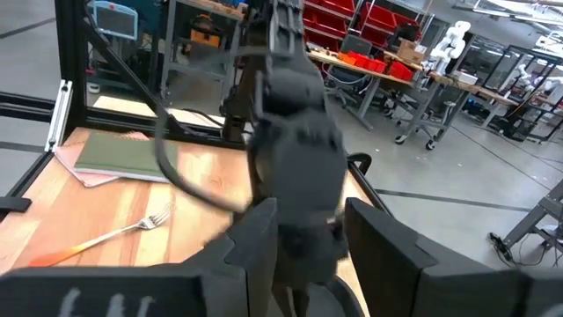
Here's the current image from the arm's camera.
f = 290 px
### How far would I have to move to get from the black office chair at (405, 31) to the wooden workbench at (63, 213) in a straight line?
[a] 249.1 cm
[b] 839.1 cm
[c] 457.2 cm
[c] 457.2 cm

